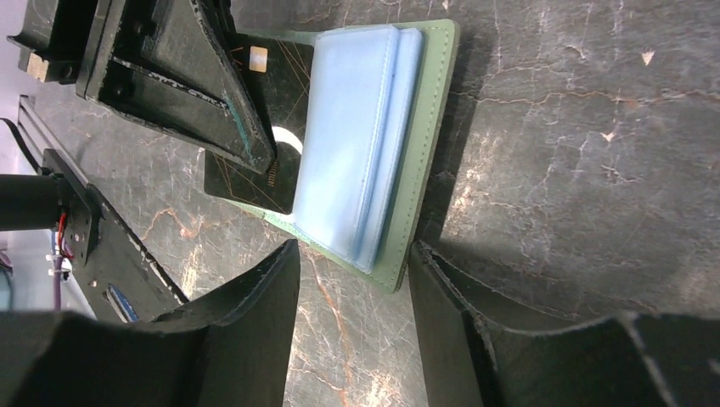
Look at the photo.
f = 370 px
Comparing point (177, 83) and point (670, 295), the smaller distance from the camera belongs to point (670, 295).
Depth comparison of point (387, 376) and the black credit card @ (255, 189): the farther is the black credit card @ (255, 189).
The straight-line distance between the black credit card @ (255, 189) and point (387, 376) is 0.112 meters.
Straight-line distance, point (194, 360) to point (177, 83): 0.154 meters.
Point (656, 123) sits 0.105 meters from the camera.
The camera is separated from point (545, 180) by 0.123 meters.
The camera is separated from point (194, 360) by 0.052 meters.
